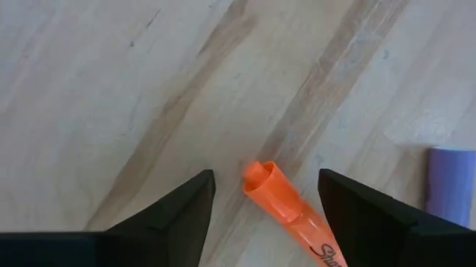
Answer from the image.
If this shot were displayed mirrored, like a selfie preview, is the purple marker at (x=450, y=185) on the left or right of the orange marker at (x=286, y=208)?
left
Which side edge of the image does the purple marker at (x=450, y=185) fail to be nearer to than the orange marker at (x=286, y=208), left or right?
left
